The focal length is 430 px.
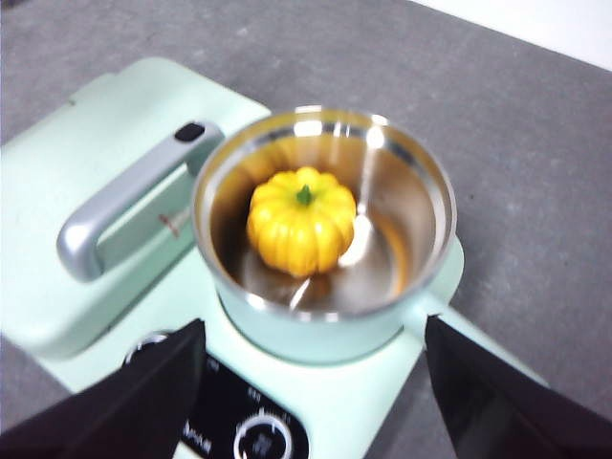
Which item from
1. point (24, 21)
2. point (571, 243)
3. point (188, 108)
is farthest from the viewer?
point (24, 21)

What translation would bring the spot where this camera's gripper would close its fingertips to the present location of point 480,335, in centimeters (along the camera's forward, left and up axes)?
(11.1, -8.9, -2.8)

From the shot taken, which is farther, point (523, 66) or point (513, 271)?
point (523, 66)

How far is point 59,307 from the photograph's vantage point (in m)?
0.270

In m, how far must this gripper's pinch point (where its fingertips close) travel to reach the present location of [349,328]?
0.106

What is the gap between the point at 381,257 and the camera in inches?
12.87

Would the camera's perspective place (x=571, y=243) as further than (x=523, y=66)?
No

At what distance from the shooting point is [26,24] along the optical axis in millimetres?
583

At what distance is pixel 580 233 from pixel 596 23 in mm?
297

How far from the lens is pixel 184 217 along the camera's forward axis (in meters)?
0.312

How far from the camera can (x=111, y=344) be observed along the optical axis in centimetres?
28.9

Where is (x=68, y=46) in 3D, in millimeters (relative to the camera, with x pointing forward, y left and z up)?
(558, 316, 235)

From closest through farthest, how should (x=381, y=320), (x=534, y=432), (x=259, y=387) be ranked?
1. (x=534, y=432)
2. (x=381, y=320)
3. (x=259, y=387)

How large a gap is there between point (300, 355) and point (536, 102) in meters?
0.432

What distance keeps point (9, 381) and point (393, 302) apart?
0.304 meters

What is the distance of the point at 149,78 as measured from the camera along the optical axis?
393 millimetres

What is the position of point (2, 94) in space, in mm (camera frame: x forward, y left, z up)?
(505, 365, 157)

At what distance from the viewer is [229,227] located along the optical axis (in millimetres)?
297

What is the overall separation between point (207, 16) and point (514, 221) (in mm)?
482

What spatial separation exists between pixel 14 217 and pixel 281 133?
0.198 meters

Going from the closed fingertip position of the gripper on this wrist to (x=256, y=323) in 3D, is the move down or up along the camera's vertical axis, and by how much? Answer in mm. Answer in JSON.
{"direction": "down", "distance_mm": 25}

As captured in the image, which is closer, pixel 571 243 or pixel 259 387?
pixel 259 387

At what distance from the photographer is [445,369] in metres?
0.103

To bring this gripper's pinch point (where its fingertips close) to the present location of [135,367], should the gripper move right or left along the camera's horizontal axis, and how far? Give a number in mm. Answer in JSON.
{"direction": "left", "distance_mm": 39}

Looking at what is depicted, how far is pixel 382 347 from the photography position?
0.290m

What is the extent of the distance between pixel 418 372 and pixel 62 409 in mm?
302

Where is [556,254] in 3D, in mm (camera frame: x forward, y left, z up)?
(400, -224, -25)
